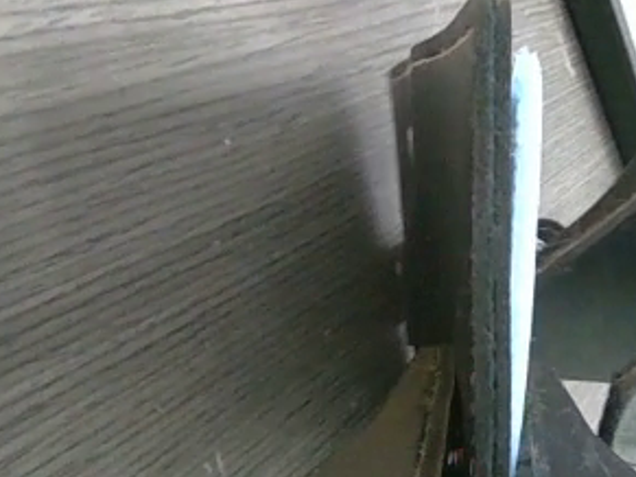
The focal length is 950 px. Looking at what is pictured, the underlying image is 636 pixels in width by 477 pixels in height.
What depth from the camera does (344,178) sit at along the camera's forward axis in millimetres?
227

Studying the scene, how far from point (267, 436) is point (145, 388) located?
3.4 cm

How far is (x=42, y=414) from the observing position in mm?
153

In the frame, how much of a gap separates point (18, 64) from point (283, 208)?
66 millimetres

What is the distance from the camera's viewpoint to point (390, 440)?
0.339 feet

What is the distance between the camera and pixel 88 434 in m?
0.16

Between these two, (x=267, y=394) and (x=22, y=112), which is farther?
(x=267, y=394)

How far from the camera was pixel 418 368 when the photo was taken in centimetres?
13.3

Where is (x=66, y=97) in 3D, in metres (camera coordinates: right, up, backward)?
(-0.040, 0.023, -0.164)

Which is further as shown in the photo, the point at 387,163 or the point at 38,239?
the point at 387,163

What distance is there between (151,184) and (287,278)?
0.04 m

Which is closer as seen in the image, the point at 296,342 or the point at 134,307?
the point at 134,307

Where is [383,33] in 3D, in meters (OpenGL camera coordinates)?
(0.018, 0.053, -0.248)

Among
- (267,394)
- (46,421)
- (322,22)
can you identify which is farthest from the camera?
(322,22)

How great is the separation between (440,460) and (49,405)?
7.7 cm

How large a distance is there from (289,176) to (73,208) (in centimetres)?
5.8

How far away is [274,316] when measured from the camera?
200 mm

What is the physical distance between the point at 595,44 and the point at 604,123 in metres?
0.04

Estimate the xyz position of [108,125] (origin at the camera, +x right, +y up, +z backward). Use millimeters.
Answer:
(-35, 19, -171)

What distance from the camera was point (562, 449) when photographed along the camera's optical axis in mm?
97

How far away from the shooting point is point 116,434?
16.4 centimetres

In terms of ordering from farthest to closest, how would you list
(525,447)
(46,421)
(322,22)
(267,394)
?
1. (322,22)
2. (267,394)
3. (46,421)
4. (525,447)

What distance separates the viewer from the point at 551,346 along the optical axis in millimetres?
185
